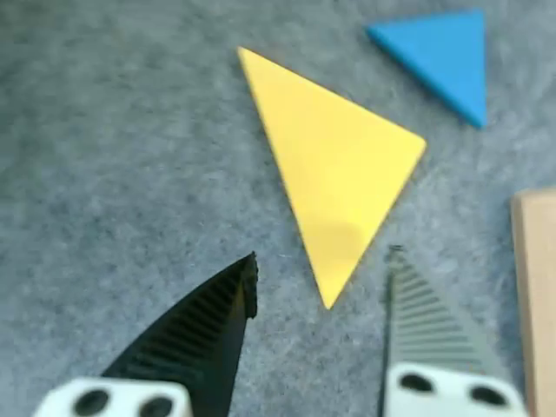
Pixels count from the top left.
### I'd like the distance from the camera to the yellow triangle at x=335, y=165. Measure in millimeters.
About 136 millimeters

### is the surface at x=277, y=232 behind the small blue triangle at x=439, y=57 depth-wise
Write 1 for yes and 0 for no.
1

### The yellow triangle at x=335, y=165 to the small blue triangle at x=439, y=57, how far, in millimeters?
About 45 millimeters

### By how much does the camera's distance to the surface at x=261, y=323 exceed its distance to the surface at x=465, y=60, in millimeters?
About 39 millimeters

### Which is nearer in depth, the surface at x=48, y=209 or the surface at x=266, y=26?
The surface at x=266, y=26

